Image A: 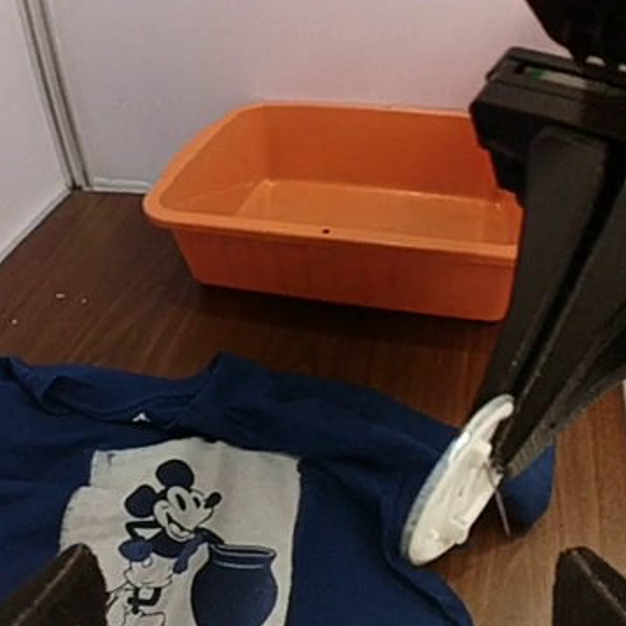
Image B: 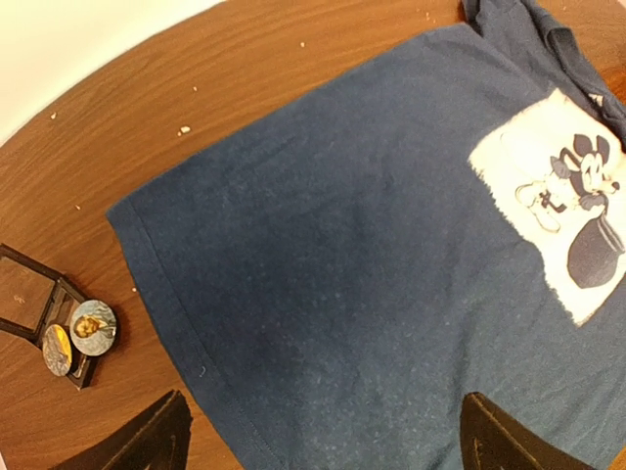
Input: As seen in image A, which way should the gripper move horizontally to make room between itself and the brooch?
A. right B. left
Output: B.
